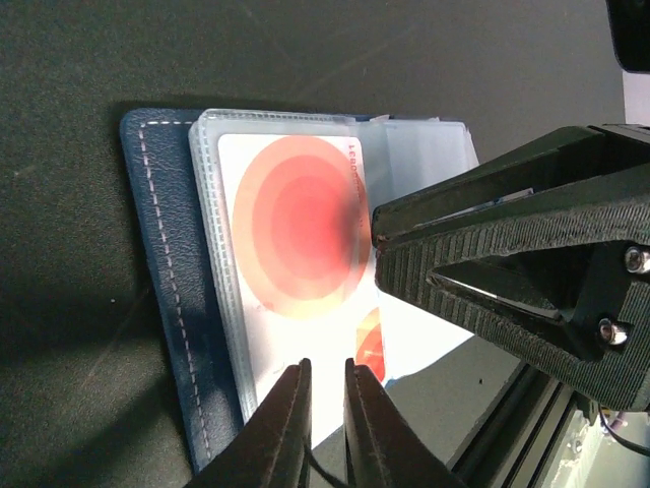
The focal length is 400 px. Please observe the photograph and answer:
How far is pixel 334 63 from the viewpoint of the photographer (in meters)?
0.139

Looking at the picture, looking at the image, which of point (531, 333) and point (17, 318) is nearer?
point (17, 318)

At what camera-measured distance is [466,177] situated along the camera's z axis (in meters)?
0.131

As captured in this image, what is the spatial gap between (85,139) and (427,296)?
3.72 inches

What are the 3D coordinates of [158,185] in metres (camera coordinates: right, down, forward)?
(-0.039, -0.014, 0.092)

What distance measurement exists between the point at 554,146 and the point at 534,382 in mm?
222

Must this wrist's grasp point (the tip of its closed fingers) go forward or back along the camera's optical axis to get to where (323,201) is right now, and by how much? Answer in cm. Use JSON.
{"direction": "forward", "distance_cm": 2.4}

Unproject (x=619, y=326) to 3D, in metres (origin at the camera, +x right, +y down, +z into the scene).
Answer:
(0.076, 0.021, 0.103)

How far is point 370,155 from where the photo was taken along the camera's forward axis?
13.7cm

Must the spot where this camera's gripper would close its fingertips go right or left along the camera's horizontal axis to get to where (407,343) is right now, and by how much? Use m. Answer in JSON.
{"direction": "right", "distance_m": 0.031}

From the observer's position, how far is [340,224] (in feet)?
0.412

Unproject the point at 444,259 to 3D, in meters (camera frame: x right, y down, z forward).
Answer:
(0.033, 0.003, 0.110)

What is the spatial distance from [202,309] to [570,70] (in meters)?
0.389

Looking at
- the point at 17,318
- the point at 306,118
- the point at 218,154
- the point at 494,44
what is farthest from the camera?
the point at 494,44

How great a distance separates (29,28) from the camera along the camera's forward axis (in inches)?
3.09

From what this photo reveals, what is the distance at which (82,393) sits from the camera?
8.4cm

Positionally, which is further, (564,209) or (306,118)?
(306,118)

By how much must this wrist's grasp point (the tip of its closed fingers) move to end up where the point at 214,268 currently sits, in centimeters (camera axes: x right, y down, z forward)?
(-2.8, -2.8, 0.4)

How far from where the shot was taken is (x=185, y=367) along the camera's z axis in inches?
3.84

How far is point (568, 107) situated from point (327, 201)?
0.323 meters

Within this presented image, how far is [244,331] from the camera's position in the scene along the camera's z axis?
0.103m

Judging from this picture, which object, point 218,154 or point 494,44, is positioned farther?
point 494,44

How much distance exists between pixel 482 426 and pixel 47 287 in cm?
24.1

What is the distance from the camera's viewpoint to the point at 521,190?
0.429 ft

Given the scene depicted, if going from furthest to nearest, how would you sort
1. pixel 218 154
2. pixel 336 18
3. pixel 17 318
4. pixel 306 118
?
pixel 336 18, pixel 306 118, pixel 218 154, pixel 17 318

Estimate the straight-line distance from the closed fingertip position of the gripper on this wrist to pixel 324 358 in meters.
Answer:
0.026
